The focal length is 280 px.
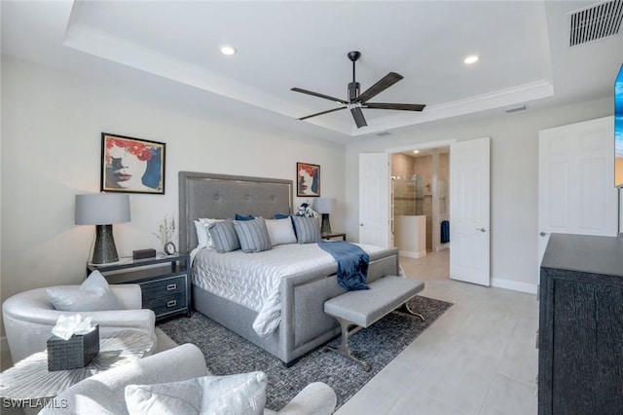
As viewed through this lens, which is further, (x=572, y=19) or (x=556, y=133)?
(x=556, y=133)

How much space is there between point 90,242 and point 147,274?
66 centimetres

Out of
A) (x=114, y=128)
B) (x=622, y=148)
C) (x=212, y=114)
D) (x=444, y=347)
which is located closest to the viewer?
(x=622, y=148)

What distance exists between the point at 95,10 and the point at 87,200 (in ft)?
4.99

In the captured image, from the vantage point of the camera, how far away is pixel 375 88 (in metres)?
2.50

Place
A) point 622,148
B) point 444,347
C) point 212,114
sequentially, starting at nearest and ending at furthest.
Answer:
point 622,148, point 444,347, point 212,114

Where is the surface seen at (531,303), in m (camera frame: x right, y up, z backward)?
(2.74, -1.20, -3.51)

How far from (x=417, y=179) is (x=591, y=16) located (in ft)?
19.7

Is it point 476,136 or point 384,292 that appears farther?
point 476,136

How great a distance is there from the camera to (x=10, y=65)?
242cm

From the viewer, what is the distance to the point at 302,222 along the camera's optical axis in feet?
12.8

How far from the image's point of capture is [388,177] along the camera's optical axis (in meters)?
5.32

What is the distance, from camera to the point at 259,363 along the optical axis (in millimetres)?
2256

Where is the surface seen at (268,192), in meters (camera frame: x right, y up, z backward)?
(-0.68, 0.24, -4.43)

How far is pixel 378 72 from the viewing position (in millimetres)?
3096

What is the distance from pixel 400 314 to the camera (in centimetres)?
319

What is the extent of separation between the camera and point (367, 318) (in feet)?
6.98

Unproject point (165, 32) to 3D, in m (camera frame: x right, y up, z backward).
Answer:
(-1.25, 1.50, -2.41)

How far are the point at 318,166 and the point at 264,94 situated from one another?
6.65 feet

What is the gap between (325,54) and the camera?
275 cm

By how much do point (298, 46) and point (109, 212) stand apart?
231cm

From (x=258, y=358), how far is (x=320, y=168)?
3803mm
